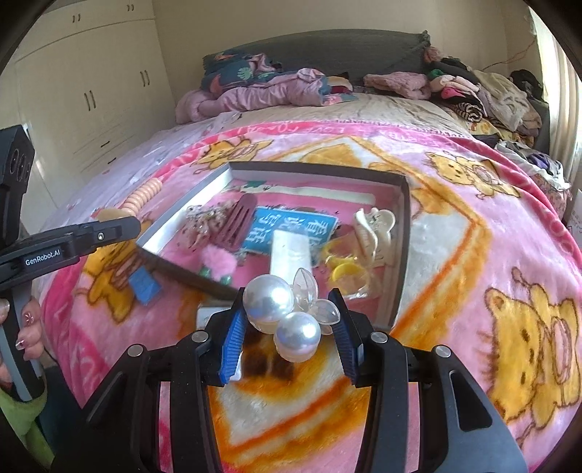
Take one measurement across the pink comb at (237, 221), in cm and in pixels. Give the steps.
Physical size ≈ 3.0 cm
Opposite edges: (229, 216), (249, 229)
Size in pixels = sqrt((249 - 229)^2 + (229 - 216)^2) = 24 px
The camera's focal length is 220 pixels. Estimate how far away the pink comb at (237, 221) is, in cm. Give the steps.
Depth = focal length * physical size / size in pixels = 220 * 3.0 / 24 = 27.5 cm
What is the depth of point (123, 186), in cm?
55.6
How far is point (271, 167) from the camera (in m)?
0.358
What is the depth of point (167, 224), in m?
0.290
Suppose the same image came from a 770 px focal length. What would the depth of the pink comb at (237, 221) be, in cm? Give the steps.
Depth = focal length * physical size / size in pixels = 770 * 3.0 / 24 = 96.2 cm
